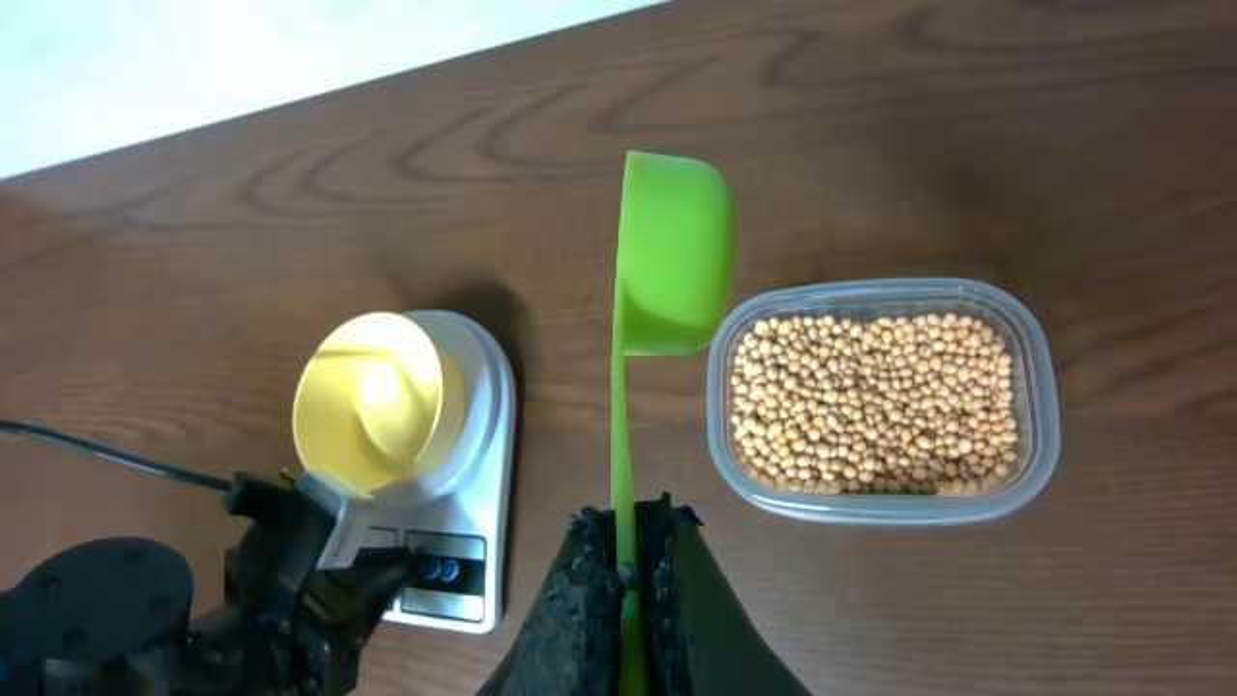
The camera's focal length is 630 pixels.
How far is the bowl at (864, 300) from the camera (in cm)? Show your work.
Actual size ≈ 12.0 cm
Opposite edges: (884, 281), (884, 524)
Apparent size = 524 − 281 = 243 px
Depth = focal length × actual size ÷ apparent size = 630 × 12.0 ÷ 243 = 31.1 cm
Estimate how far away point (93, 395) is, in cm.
63.9
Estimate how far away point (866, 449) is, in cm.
31.7
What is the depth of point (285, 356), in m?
0.56
